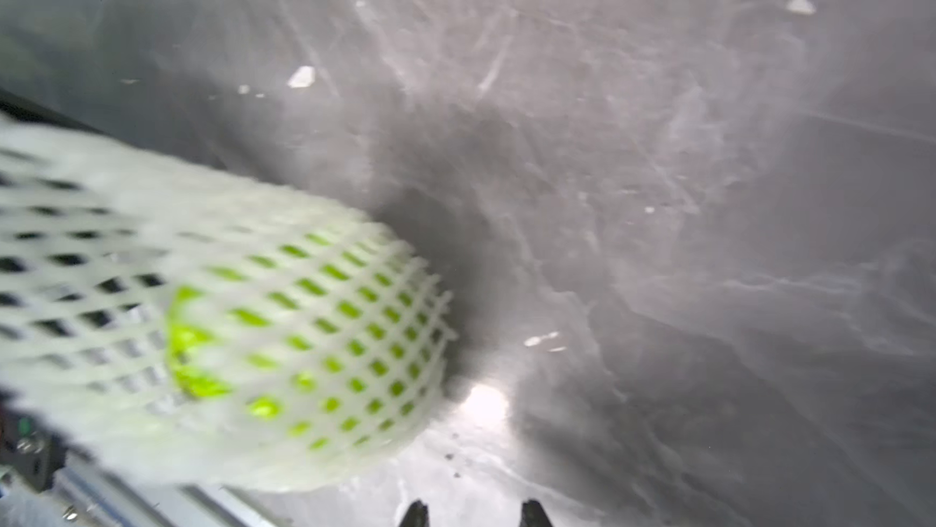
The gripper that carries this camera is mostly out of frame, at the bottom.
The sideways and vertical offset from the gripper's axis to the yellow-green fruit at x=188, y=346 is 6.0 cm to the left and 4.8 cm up.
